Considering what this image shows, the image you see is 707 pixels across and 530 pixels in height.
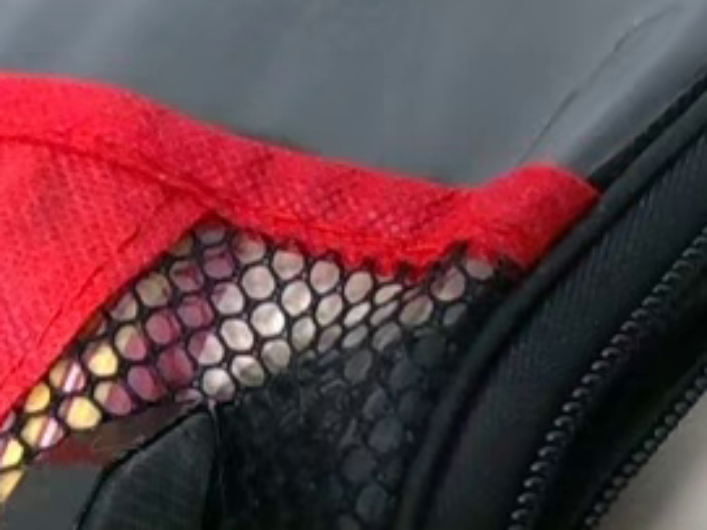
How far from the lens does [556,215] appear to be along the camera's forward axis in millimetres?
94

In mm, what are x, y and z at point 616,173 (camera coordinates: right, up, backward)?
(25, 9, -96)

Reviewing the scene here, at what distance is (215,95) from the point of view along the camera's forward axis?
121 mm

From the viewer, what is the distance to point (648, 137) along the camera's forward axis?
97 millimetres

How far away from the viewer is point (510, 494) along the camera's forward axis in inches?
3.42

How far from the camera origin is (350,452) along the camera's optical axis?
0.302 ft

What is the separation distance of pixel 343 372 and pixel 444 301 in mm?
12

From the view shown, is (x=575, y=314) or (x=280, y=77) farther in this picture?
(x=280, y=77)

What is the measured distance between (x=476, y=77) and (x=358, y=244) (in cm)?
2.6

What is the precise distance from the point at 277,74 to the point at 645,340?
0.053 meters

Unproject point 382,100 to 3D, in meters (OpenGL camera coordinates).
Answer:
(0.003, 0.018, -0.116)

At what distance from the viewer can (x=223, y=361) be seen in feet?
0.331

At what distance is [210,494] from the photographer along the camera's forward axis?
3.75 inches

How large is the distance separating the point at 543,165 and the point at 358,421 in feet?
0.098

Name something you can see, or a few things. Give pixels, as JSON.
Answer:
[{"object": "mesh pocket", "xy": [301, 463]}]

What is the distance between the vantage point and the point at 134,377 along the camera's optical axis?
0.333 ft
